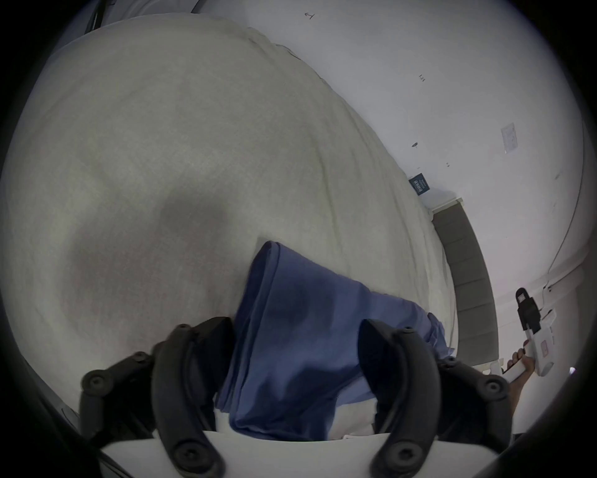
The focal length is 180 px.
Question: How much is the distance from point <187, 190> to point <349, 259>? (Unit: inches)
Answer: 7

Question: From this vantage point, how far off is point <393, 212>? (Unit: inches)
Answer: 15

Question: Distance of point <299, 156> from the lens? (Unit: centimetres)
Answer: 20

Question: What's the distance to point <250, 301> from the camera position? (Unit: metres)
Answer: 0.11

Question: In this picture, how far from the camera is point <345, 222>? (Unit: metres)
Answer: 0.22

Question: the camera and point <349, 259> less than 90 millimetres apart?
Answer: Nope

